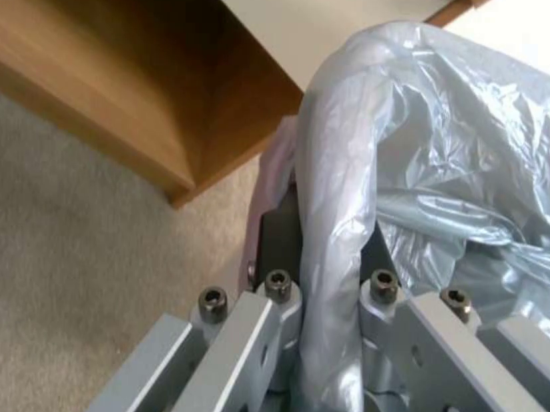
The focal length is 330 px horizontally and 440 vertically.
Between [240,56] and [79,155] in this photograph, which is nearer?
[79,155]

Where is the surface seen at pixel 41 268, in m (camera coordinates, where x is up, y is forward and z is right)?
(-0.052, 0.368, -0.262)

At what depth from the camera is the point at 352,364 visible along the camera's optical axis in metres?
0.09

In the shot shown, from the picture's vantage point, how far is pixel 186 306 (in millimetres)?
493

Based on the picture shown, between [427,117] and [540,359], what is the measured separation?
0.09 meters

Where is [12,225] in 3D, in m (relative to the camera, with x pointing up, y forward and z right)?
(-0.016, 0.357, -0.285)

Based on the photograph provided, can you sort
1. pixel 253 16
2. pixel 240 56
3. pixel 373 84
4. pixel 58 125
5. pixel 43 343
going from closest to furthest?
pixel 373 84, pixel 253 16, pixel 43 343, pixel 58 125, pixel 240 56

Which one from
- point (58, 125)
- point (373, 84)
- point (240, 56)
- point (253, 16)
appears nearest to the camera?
point (373, 84)

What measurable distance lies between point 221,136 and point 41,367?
11.35 inches

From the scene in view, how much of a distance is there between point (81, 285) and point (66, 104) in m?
0.16

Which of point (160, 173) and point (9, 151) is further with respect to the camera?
point (160, 173)

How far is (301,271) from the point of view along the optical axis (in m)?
0.10

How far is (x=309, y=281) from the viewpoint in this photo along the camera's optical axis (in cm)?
9.9

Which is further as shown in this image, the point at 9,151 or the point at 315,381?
the point at 9,151

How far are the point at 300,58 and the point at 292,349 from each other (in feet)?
0.74

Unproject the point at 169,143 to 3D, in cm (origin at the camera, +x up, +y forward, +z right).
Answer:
(6.4, 44.7, -14.3)

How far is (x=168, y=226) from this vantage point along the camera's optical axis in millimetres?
497

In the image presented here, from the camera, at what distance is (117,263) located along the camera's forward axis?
1.414ft

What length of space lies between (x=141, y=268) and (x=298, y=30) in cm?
32.7

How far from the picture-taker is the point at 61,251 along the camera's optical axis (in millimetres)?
387

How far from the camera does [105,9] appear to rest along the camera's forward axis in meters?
0.42

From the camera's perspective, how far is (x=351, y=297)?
96mm

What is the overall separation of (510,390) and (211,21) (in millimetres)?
590
